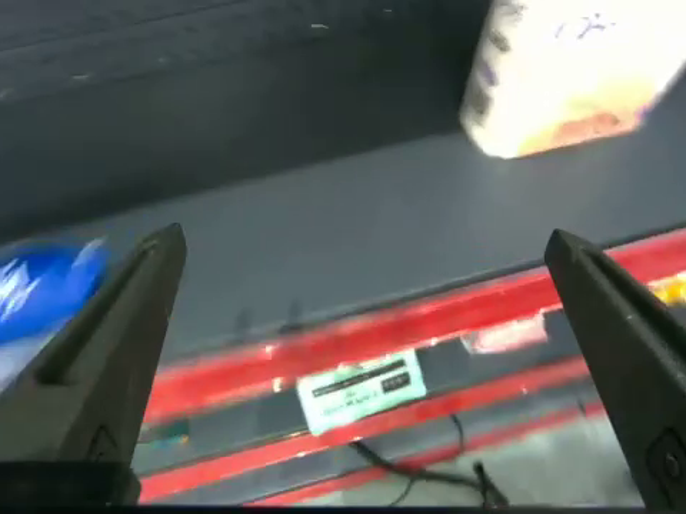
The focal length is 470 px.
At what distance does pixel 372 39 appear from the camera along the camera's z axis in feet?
1.530

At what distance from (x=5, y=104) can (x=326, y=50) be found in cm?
32.2

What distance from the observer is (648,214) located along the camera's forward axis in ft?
1.151

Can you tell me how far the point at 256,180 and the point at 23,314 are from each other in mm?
207

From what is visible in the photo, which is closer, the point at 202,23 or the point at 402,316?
the point at 402,316

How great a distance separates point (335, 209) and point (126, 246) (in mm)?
170

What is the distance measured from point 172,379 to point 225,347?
0.043 metres

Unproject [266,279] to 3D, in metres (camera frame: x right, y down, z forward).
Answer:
(-0.058, 0.017, 0.352)

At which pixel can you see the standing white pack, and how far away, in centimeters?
(583, 72), 30.9 centimeters

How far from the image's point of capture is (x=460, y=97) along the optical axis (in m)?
0.421

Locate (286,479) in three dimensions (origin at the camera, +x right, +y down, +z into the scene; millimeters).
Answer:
(-89, 351, 732)

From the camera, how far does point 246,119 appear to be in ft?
1.422

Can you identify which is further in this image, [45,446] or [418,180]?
[418,180]

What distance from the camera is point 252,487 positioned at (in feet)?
2.322

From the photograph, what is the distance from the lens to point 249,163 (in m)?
0.408

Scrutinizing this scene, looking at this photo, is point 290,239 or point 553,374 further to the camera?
point 553,374

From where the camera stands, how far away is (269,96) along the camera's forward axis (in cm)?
44.6

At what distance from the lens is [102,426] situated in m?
0.076
